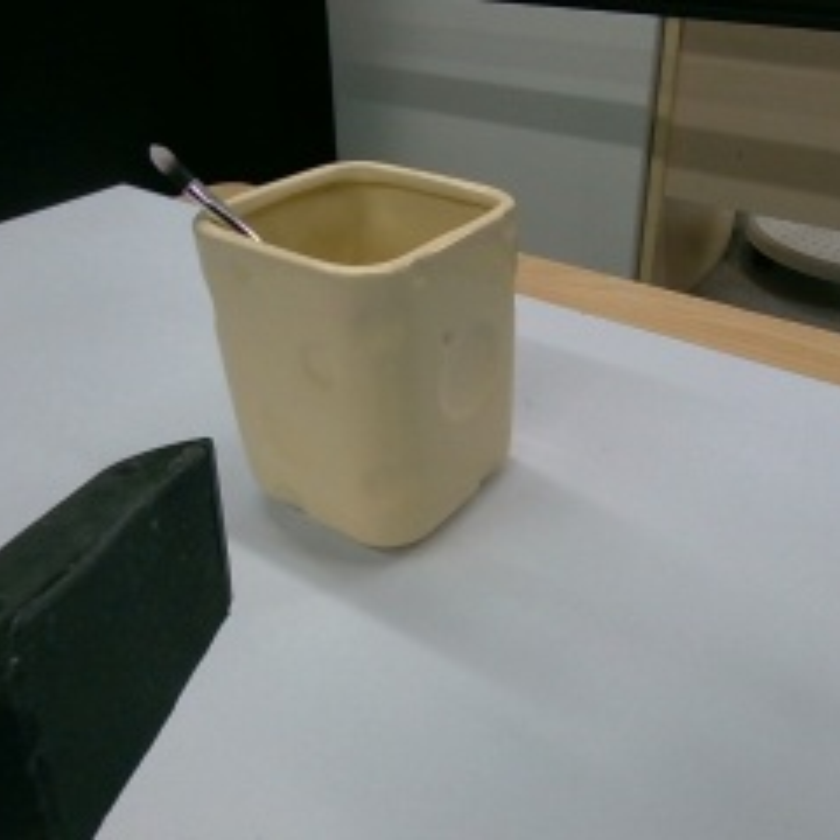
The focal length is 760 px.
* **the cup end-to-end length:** 13.7cm
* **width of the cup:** 9.7cm
